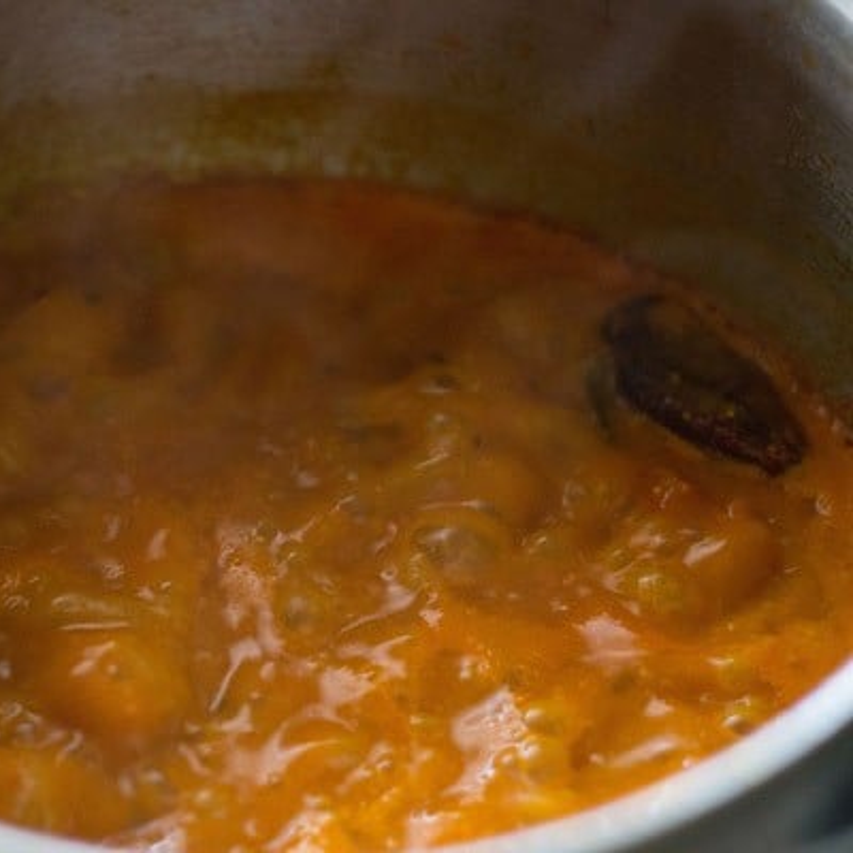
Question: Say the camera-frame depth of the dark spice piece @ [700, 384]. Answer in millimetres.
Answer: 305

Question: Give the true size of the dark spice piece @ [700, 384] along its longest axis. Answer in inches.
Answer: 1

